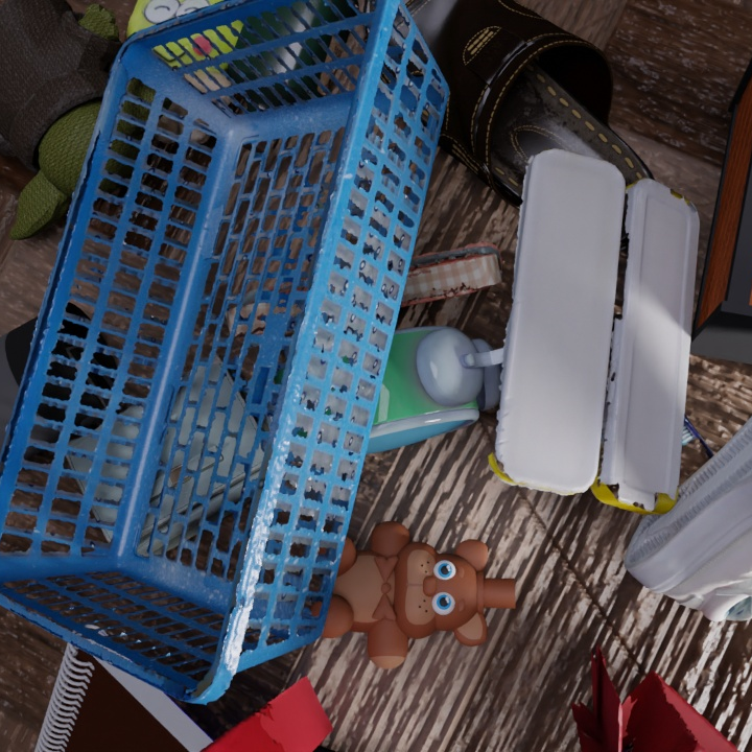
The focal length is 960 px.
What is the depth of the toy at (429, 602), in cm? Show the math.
Endpoints: (331, 595), (515, 594)
Real size ≈ 11.8 cm
Size in pixels = sqrt((515 - 331)^2 + (595 - 594)^2) = 184 px
Distance = focal length * real size / size in pixels = 960 * 11.8 / 184 = 61.6 cm
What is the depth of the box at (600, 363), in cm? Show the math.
Endpoints: (600, 159), (570, 495)
Real size ≈ 20.1 cm
Size in pixels = sqrt((600 - 570)^2 + (495 - 159)^2) = 337 px
Distance = focal length * real size / size in pixels = 960 * 20.1 / 337 = 57.3 cm
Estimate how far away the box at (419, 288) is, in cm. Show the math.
Endpoints: (225, 323), (498, 262)
Real size ≈ 18.7 cm
Size in pixels = sqrt((498 - 225)^2 + (323 - 262)^2) = 280 px
Distance = focal length * real size / size in pixels = 960 * 18.7 / 280 = 64.1 cm
